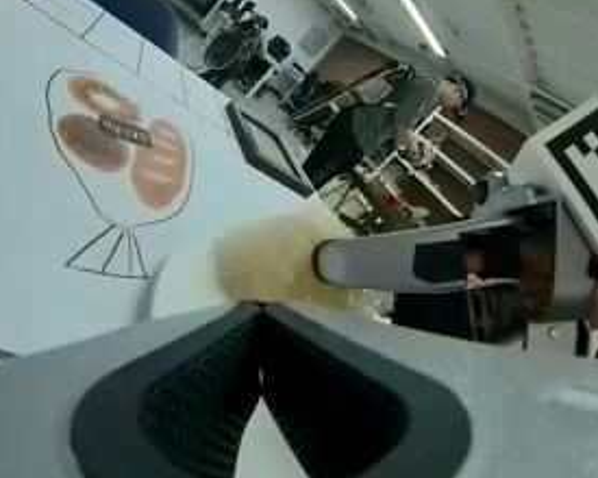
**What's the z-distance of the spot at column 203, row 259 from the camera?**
It's about 0.182 m away.

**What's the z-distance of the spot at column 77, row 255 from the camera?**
It's about 0.126 m away.

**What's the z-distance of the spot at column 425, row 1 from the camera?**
It's about 3.422 m away.

